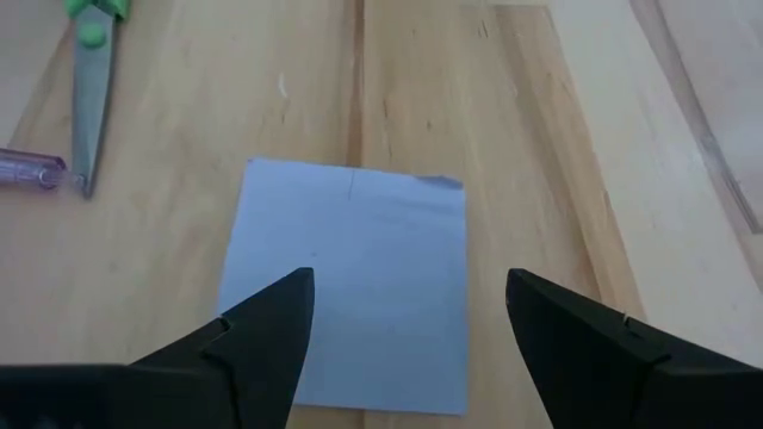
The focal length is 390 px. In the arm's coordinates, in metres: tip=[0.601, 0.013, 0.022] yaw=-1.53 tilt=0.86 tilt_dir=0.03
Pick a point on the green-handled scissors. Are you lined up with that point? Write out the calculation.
Green-handled scissors: at (93, 81)
Going straight down, the gripper lands at: (410, 304)
Error right in the image ≈ -0.136 m
Error up in the image ≈ 0.098 m
Image right, in the arm's axes = (cos(yaw), sin(yaw)) = (cos(-1.53), sin(-1.53)) = (0.041, -0.999)
Image up, in the arm's axes = (-sin(yaw), cos(yaw)) = (0.999, 0.041)
Move = error right × image right + error up × image up = -0.136 × (0.041, -0.999) + 0.098 × (0.999, 0.041) = (0.092, 0.140) m
Goal = tip + move = (0.601, 0.013) + (0.092, 0.140) = (0.693, 0.153) m
Distance to move = √(0.092² + 0.140²) = 0.168 m
Lined up (within 0.02 m)? 0.168 ≥ 0.02, so no
